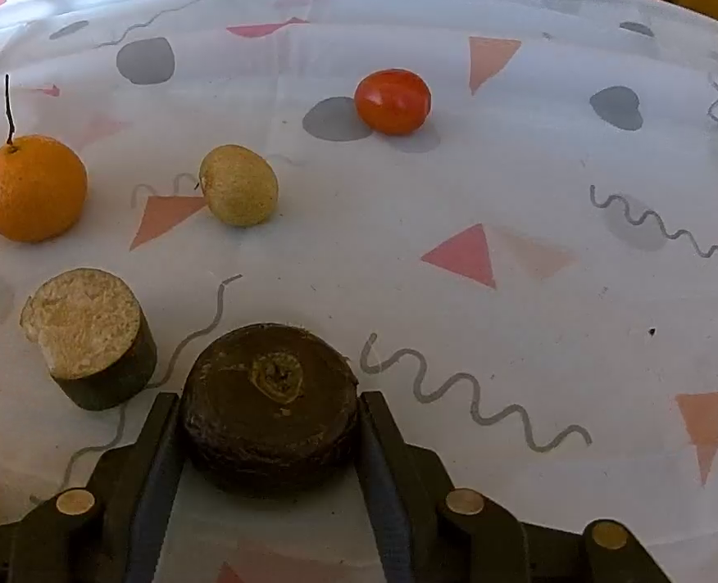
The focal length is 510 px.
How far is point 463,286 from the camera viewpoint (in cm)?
15.4

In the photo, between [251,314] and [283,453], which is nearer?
[283,453]

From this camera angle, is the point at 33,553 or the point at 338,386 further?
the point at 338,386

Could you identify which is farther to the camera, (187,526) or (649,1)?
(649,1)

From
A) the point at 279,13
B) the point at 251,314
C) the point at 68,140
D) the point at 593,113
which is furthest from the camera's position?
the point at 279,13

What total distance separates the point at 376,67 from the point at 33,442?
198 millimetres

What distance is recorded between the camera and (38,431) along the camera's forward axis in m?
0.11

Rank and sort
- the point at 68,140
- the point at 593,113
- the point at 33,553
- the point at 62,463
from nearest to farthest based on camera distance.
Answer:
the point at 33,553 < the point at 62,463 < the point at 68,140 < the point at 593,113

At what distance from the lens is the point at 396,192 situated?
0.18m

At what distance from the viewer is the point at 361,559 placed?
0.10m

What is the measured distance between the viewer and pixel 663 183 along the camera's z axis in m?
0.19

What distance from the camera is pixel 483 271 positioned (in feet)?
0.52

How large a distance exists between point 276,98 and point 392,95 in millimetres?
56

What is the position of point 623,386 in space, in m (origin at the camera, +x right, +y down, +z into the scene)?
(0.079, 0.028, 0.133)

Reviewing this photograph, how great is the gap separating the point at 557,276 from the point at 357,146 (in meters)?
0.09

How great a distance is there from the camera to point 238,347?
111 mm

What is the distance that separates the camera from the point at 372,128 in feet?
0.66

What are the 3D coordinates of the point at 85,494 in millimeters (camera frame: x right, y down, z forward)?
(-46, 36, 73)

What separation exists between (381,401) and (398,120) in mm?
122

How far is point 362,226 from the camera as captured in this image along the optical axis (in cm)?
16.8

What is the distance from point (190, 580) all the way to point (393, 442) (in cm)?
5.5

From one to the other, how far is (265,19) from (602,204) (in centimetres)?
21.2

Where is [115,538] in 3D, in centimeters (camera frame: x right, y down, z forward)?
(-3.6, 4.0, 6.6)
